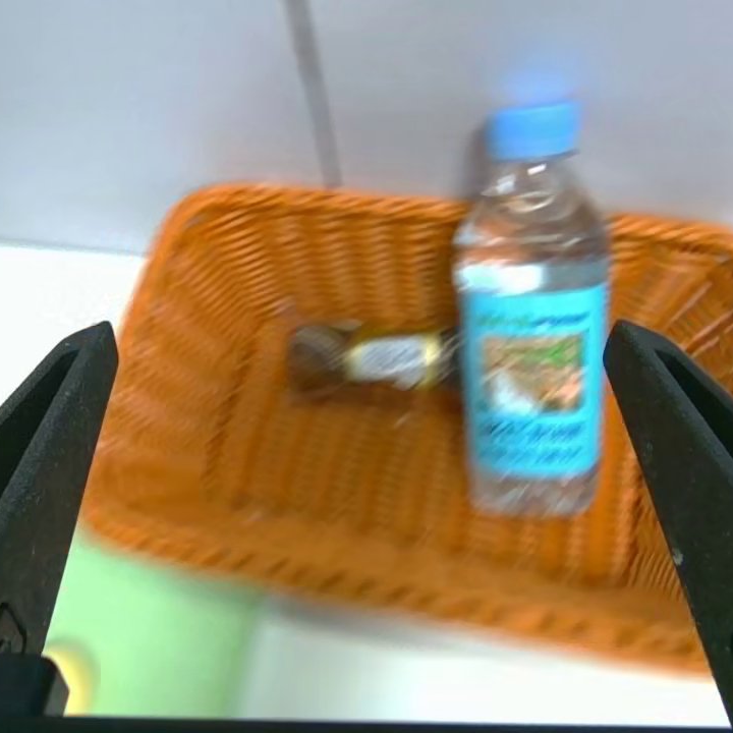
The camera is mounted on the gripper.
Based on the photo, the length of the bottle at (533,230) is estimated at 193 mm.
